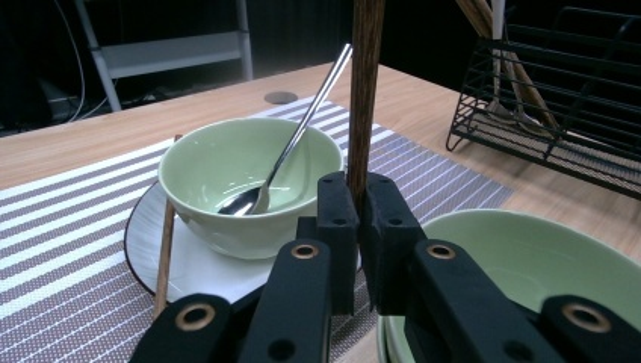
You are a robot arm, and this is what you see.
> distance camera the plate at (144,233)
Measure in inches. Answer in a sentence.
Its depth is about 9.0 inches.
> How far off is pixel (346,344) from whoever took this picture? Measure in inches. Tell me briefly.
7.8 inches from the camera.
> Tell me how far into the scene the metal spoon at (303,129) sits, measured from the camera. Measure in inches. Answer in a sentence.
Its depth is about 10.3 inches.
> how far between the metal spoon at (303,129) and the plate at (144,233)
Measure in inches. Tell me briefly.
Somewhere around 5.5 inches.
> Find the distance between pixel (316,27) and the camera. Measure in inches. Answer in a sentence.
The depth is 92.2 inches.
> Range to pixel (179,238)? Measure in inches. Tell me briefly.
Close to 9.7 inches.
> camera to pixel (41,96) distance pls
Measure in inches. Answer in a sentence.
It's 62.2 inches away.
